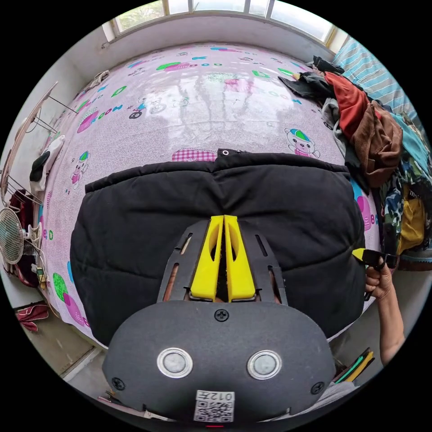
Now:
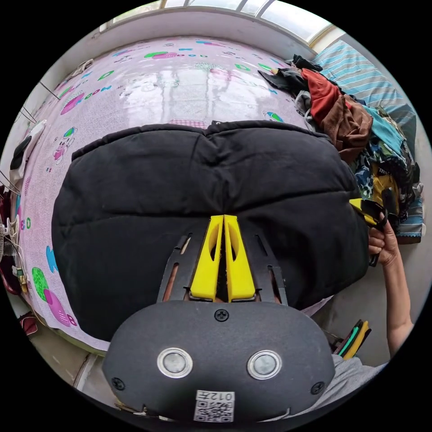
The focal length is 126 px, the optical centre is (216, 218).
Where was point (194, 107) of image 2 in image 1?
[204, 131]
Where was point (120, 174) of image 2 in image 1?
[121, 228]
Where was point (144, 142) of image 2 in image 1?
[142, 191]
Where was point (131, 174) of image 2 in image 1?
[130, 231]
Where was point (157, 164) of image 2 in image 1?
[153, 223]
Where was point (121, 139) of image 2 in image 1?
[124, 182]
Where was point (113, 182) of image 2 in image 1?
[115, 235]
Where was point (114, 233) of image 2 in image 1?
[118, 285]
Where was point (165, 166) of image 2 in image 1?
[161, 225]
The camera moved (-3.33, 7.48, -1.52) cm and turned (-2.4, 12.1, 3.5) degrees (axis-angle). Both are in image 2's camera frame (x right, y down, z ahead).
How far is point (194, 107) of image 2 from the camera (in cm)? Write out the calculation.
Match in image 1: (204, 131)
Lens distortion: too large to triangulate
Depth ≈ 23.7 cm
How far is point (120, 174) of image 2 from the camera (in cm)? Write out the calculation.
Match in image 1: (121, 228)
Lens distortion: too large to triangulate
Depth ≈ 13.1 cm
